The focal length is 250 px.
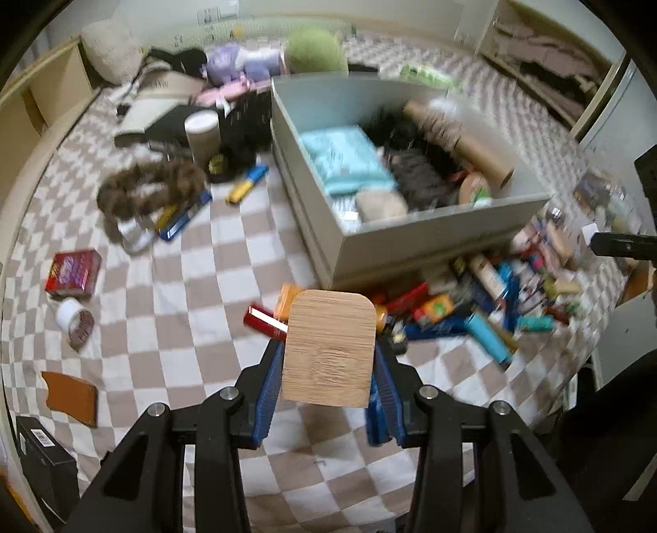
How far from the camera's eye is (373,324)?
4.73 inches

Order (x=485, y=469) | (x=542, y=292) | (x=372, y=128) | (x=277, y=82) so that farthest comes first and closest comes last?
(x=372, y=128)
(x=542, y=292)
(x=277, y=82)
(x=485, y=469)

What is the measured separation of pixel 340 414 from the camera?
0.687 ft

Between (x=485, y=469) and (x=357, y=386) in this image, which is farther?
(x=357, y=386)

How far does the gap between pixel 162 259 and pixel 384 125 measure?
0.375m

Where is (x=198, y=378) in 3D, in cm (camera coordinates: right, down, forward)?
(-12.2, 9.3, 20.5)

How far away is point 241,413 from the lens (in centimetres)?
6.9

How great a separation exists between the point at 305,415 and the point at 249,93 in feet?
1.819

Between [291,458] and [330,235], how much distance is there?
0.636ft

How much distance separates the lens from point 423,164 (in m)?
0.300

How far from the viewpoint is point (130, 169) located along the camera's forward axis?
10.45 inches

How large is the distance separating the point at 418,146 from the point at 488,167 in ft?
0.349

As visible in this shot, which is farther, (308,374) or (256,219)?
(256,219)

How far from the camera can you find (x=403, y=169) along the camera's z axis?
29.4 cm

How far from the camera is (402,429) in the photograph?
2.55 inches

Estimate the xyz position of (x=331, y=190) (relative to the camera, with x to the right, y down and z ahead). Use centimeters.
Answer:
(0.7, -10.6, 28.1)

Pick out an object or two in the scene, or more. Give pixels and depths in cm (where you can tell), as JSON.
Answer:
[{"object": "red box", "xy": [74, 273]}, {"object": "light wooden block", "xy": [331, 349], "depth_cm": 11.7}, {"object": "grey box", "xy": [411, 242], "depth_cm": 20.4}, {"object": "small jar", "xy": [76, 320]}, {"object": "brown card", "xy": [72, 396]}]

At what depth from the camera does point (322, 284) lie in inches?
10.19
